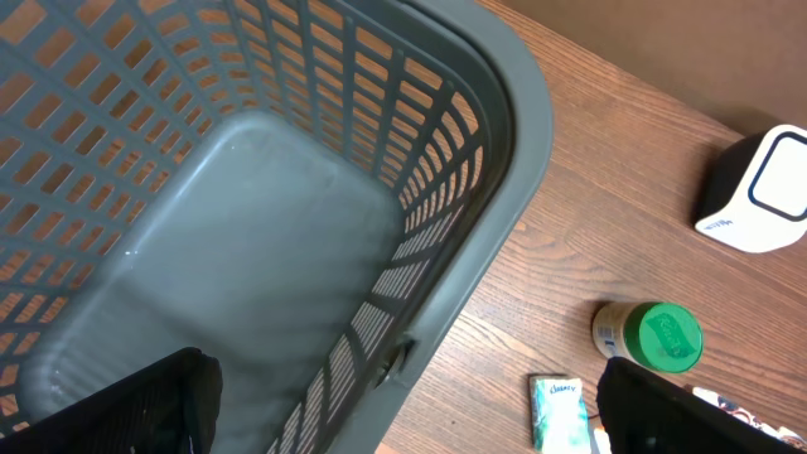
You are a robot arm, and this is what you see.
Question: So, are my fingers currently right of the green-lidded jar?
Answer: nope

Question: From what you can see on screen, is the grey basket at <329, 125> up or down from the green-lidded jar?
Answer: up

Question: Seen in the photo, is the green-lidded jar positioned left or right of the grey basket at <329, 125>?
Answer: right

